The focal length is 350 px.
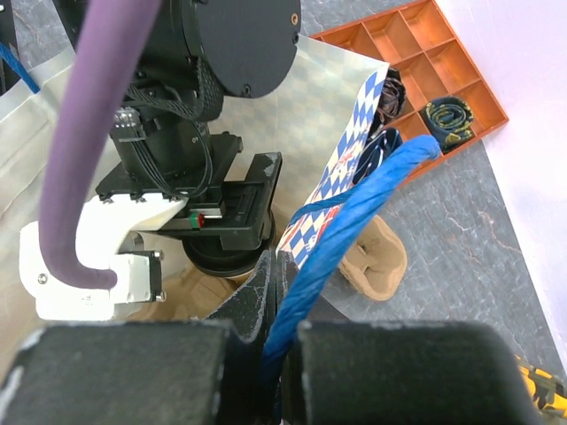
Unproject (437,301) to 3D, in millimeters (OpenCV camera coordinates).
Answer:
(237, 135, 527)

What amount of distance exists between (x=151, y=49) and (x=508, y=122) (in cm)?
64.4

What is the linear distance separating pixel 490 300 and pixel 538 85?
350 mm

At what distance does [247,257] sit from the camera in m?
0.299

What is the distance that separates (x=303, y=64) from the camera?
0.231 m

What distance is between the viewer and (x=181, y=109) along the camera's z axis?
0.532 feet

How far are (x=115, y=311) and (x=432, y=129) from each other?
51.6cm

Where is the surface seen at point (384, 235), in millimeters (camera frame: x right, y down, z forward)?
(139, 30, 468)

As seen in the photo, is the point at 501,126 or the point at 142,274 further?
the point at 501,126

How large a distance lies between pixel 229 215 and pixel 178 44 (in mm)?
100

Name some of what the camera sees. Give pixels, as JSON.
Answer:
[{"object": "blue handle", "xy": [354, 213]}]

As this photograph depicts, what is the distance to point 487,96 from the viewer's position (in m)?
0.600

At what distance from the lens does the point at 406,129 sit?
565 mm

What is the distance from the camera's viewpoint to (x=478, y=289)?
1.817 ft

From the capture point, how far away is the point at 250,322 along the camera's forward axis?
77 millimetres

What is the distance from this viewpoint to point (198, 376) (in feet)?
0.101

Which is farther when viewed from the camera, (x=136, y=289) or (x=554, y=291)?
(x=554, y=291)

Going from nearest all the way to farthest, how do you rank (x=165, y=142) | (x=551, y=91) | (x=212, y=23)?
(x=212, y=23) → (x=165, y=142) → (x=551, y=91)
